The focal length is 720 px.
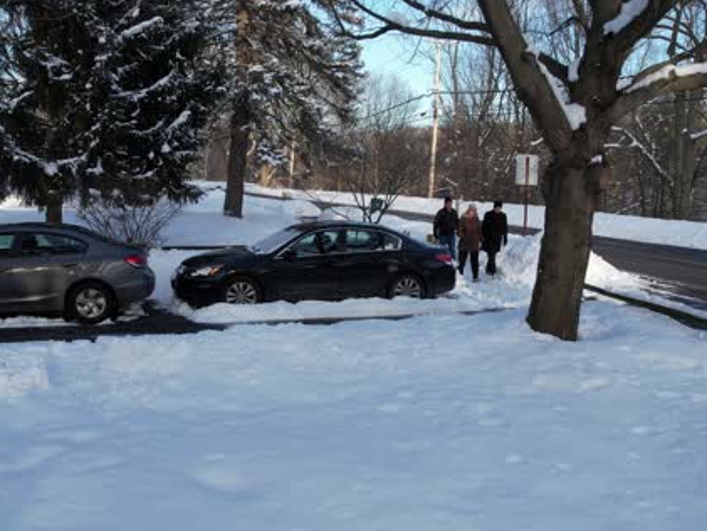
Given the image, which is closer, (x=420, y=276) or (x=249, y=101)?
(x=420, y=276)

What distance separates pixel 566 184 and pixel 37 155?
48.1 ft

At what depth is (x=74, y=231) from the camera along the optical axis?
10.8 meters

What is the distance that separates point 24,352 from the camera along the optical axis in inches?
297

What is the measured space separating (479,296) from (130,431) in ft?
28.7

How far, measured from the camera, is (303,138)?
1010 inches

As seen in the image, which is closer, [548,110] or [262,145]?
[548,110]

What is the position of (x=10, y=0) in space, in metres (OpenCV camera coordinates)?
(-8.53, -6.59, 17.62)

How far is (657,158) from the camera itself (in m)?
41.2

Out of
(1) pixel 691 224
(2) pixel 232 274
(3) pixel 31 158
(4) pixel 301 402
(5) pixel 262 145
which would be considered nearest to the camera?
(4) pixel 301 402

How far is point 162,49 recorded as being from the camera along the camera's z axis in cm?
1863

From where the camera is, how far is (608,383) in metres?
7.05

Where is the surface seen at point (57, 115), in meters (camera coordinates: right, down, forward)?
(-7.70, -3.91, 18.47)

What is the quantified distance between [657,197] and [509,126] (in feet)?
33.8

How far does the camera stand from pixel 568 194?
27.7ft

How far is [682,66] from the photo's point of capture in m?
8.27

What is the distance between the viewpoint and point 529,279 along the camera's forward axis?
596 inches

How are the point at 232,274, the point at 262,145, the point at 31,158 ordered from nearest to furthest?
the point at 232,274, the point at 31,158, the point at 262,145

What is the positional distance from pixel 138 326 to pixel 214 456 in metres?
5.67

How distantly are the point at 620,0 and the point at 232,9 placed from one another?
1530 centimetres

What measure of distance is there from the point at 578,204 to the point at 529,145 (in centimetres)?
3805

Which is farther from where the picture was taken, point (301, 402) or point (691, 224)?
point (691, 224)

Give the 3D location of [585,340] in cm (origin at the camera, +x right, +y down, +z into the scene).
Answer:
(276, 89, 880)
